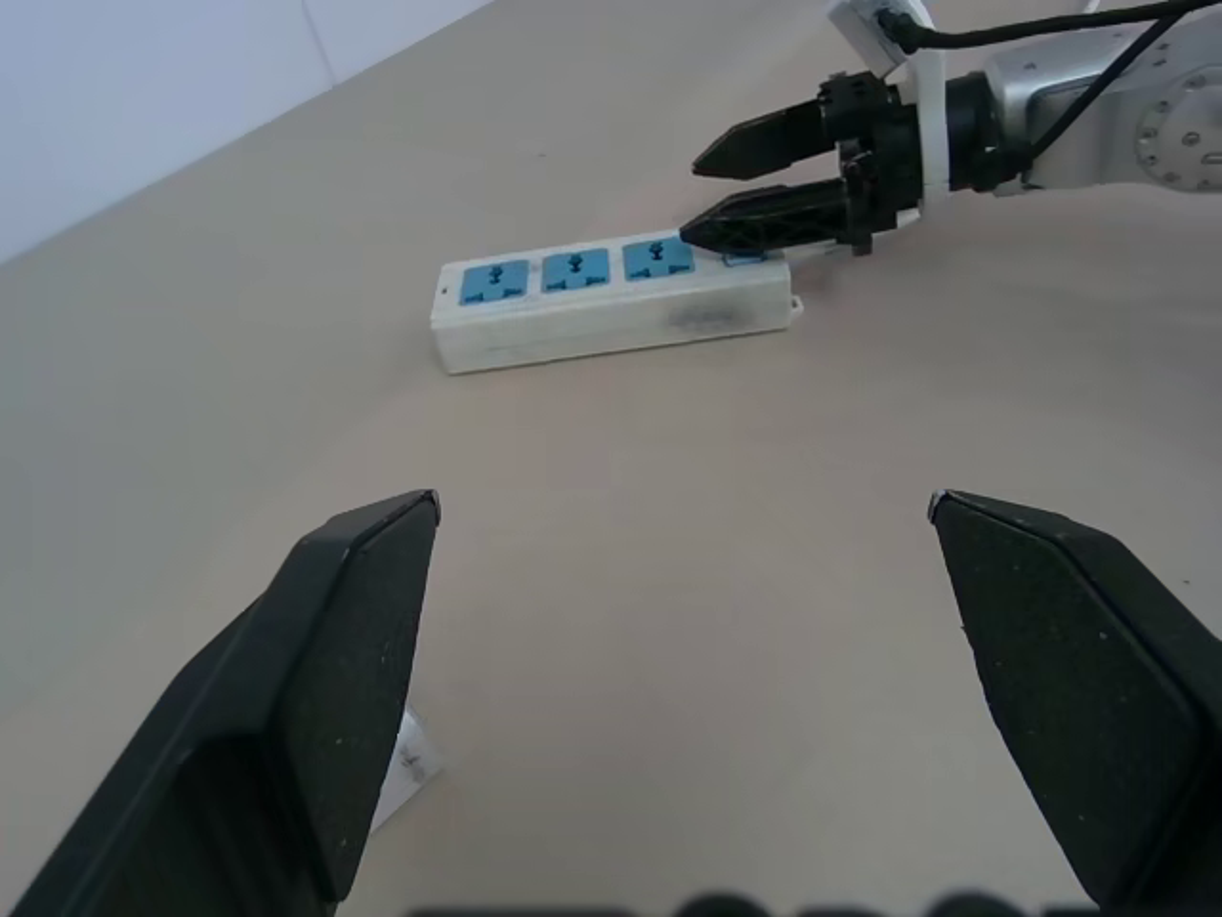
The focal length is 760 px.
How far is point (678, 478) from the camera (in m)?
0.317
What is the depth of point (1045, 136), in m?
0.313
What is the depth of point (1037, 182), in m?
0.331
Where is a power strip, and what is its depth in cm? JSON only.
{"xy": [606, 304], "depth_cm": 36.0}
